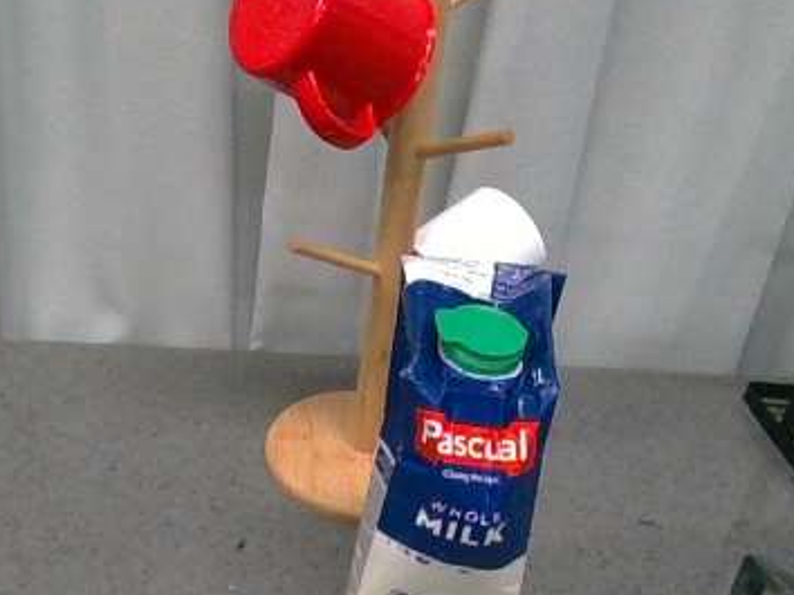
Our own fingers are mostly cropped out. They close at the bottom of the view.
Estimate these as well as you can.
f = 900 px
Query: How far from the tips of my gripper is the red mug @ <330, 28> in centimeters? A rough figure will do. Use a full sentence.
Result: The Euclidean distance from the gripper fingertips to the red mug @ <330, 28> is 33 centimeters.
